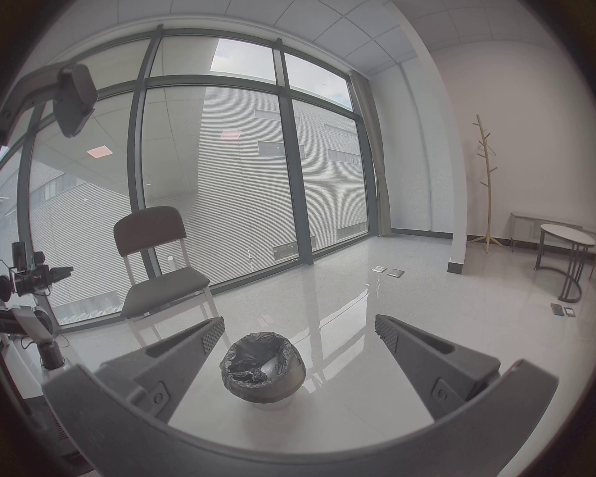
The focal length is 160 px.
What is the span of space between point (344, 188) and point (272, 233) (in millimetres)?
1293

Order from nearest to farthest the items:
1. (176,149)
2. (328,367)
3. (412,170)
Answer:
(328,367) < (176,149) < (412,170)

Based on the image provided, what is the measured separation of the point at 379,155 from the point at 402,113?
84.1cm

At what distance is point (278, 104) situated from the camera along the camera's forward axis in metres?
1.546

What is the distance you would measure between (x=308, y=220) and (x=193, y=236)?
3.759 feet

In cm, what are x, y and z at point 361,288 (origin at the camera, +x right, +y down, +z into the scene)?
(50.6, 38.7, 116.7)

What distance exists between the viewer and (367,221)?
263.4 cm

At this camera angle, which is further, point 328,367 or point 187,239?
point 187,239

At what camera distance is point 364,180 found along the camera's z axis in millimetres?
2511

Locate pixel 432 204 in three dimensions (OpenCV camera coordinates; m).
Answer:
(2.076, -0.517, 1.967)

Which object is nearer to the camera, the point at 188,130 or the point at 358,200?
the point at 188,130

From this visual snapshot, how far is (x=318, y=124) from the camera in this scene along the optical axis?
1875 mm

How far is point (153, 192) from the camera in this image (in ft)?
3.257

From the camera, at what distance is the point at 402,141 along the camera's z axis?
2.059m

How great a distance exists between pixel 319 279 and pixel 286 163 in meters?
1.283

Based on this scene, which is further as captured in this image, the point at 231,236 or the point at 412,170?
the point at 412,170

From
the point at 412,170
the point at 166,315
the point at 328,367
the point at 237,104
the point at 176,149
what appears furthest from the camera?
the point at 412,170

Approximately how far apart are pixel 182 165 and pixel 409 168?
9.772 ft

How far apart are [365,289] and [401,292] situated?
27.3cm

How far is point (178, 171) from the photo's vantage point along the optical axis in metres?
1.094

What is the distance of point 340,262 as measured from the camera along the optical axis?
68.60 inches

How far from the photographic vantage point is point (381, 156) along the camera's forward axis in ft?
7.411

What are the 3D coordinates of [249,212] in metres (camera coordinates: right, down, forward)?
(-0.458, -0.256, 1.522)
